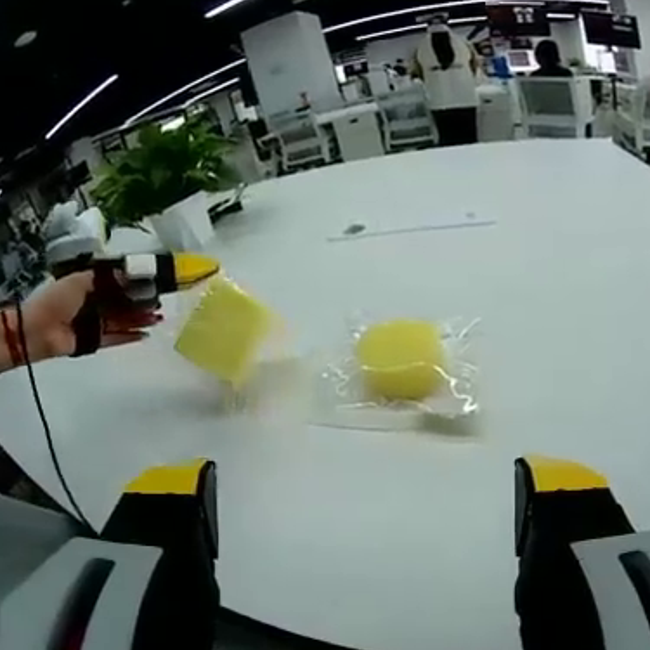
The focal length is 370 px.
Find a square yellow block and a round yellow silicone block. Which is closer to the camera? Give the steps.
Square yellow block: at (224, 335), depth ≈ 34.7 cm
Round yellow silicone block: at (401, 354), depth ≈ 31.5 cm
Comparison: 31.5 < 34.7
Closer: round yellow silicone block
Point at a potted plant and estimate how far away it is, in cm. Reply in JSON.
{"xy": [155, 181], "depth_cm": 65.7}
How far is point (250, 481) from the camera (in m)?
0.28
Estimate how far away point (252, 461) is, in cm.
29.8
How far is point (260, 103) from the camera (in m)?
5.06
